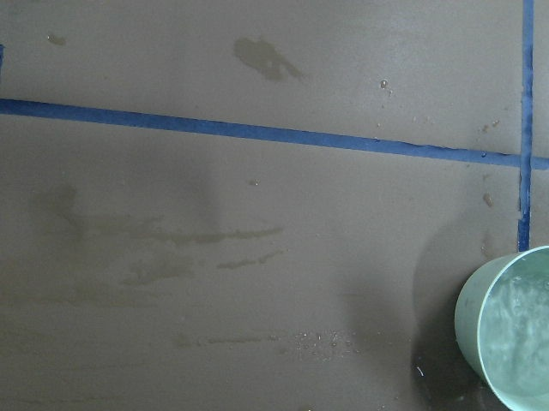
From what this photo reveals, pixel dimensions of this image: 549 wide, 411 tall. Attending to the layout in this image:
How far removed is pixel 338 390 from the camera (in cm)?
28.8

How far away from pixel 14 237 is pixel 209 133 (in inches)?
5.67

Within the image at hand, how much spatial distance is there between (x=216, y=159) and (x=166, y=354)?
0.138 m

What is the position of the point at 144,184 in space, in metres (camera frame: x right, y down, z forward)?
(-0.089, -0.016, 0.272)

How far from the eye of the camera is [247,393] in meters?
0.278

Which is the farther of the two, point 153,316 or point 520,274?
point 520,274

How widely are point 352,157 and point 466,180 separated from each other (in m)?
0.093

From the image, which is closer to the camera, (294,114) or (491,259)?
(294,114)

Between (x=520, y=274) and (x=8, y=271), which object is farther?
(x=520, y=274)

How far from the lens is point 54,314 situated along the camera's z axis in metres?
0.259

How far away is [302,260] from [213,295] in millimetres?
67

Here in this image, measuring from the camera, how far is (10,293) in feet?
0.837

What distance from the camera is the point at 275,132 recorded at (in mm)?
288

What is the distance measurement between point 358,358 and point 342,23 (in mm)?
249

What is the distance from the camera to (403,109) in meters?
0.305

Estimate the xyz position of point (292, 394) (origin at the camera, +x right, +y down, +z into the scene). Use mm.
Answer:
(13, 132, 283)

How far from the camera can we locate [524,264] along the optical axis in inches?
11.54

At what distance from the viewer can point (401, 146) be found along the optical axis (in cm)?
30.3

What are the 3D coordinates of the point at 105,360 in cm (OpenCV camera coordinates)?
(-11.2, 10.1, 26.3)

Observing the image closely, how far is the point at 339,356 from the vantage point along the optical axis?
28.9 cm

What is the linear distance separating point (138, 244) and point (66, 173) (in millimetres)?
66
